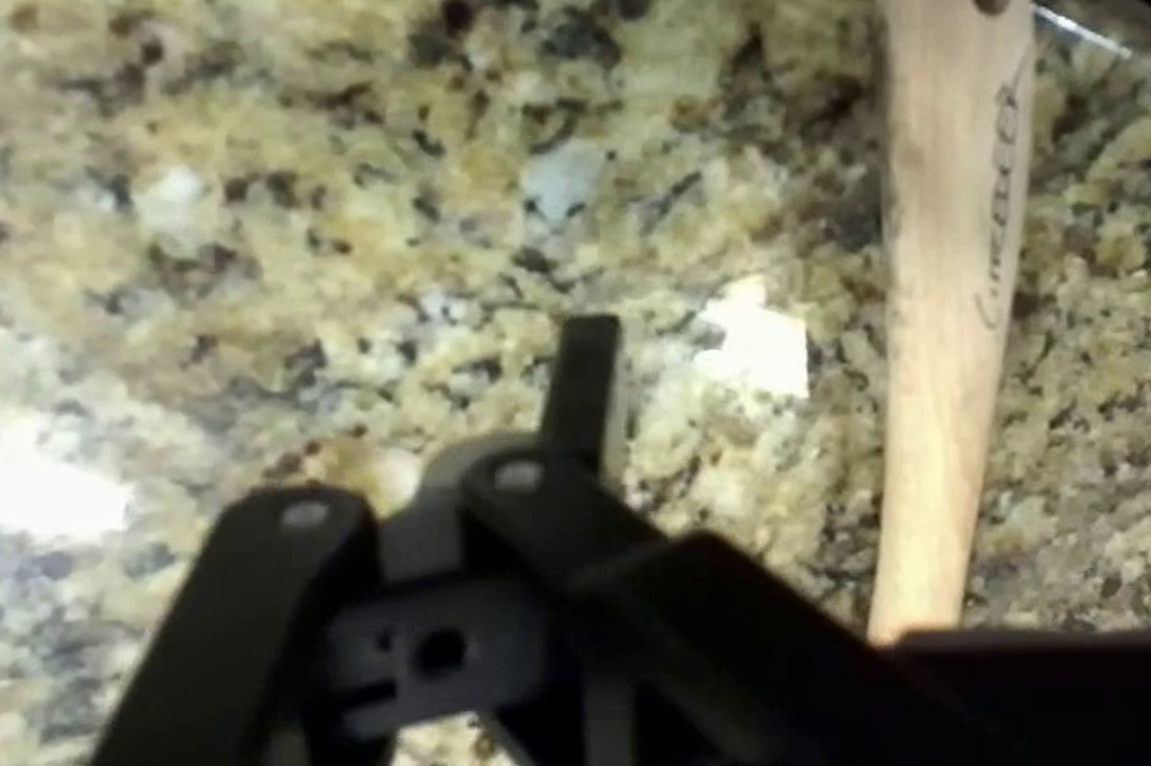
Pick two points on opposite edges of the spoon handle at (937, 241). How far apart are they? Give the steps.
Real size ≈ 2.0 cm
Endpoints: (885, 241), (1021, 242)
Apparent size = sqrt((1021 - 885)^2 + (242 - 241)^2) = 136 px
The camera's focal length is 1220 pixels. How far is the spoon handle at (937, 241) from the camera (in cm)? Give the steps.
Depth = focal length * real size / apparent size = 1220 * 2.0 / 136 = 17.9 cm
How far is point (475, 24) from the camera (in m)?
0.16
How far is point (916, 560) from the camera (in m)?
0.20
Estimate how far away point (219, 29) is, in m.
0.15
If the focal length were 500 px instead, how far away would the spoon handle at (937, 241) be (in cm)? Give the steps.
Depth = focal length * real size / apparent size = 500 * 2.0 / 136 = 7.4 cm
